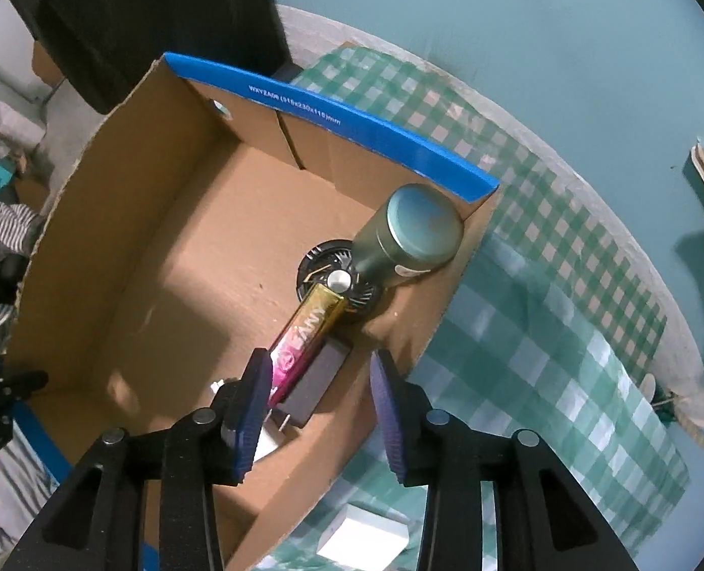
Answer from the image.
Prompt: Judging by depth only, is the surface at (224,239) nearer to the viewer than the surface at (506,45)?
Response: yes

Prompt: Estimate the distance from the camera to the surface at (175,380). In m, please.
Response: Estimated at 0.226 meters.

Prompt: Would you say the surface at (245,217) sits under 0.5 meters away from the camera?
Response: yes

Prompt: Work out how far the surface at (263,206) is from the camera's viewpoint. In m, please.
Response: Somewhere near 0.241 meters.

